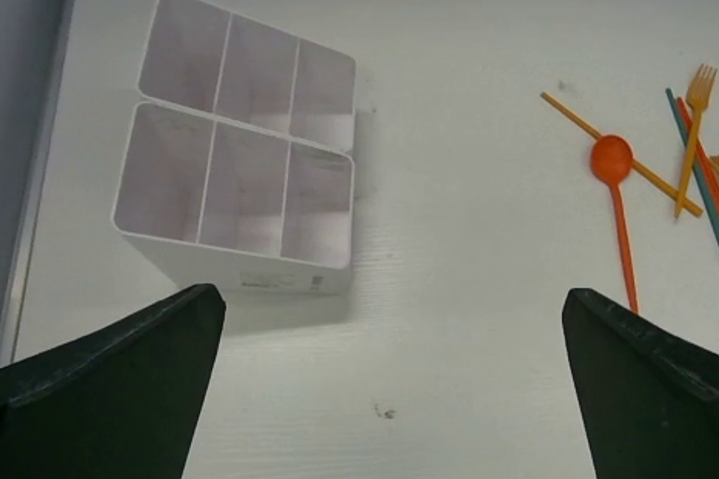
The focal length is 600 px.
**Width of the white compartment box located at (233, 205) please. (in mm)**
128 millimeters

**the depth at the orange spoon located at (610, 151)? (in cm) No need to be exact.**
55 centimeters

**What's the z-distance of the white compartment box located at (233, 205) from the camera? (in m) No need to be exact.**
0.49 meters

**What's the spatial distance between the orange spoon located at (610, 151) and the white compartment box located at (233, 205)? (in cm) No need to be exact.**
34 centimeters

